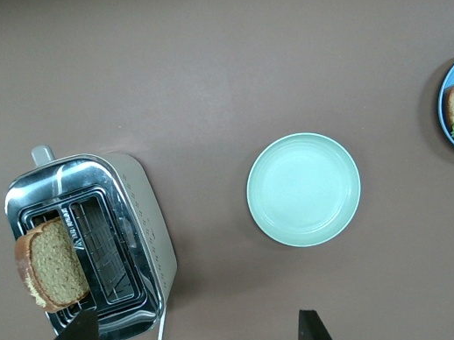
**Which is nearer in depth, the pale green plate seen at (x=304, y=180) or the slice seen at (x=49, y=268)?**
Looks like the slice.

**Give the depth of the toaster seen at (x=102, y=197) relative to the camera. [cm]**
The camera is 42.0 centimeters from the toaster seen at (x=102, y=197).

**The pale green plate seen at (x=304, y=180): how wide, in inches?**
I'd estimate 7.7 inches.

